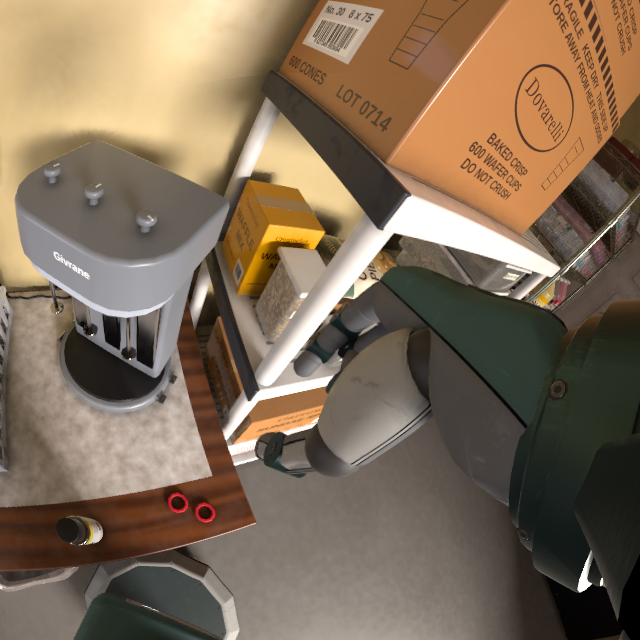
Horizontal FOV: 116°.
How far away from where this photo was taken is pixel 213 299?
105.0 cm

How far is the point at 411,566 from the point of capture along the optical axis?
52.79 inches

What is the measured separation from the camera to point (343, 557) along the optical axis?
4.098 ft

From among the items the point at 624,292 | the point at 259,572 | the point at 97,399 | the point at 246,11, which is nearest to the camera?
the point at 246,11

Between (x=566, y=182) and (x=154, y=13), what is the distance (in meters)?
0.86

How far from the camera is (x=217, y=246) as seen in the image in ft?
2.43

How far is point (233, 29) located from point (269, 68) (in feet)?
0.39

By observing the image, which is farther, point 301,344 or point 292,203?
point 292,203

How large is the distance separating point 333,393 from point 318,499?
157.5 centimetres

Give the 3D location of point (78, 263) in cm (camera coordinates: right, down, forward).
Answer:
(-27.7, -6.5, 28.3)

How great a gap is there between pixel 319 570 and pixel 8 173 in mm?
1802

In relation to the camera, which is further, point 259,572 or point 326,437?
point 259,572

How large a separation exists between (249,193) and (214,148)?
146mm

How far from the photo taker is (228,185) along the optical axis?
2.145 ft

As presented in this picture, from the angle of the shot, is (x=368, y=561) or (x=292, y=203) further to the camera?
(x=368, y=561)

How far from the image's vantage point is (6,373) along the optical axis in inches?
18.26

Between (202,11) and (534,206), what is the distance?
0.74 m

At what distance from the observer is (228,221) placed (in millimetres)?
716

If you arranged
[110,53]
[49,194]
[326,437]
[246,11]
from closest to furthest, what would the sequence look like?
[326,437] < [49,194] < [110,53] < [246,11]

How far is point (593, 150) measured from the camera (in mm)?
410

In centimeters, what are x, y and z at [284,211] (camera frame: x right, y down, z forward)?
(-7.0, -21.5, 59.7)

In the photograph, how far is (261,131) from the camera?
1.801 ft

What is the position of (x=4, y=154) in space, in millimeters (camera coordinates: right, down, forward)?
(-632, -331, 336)
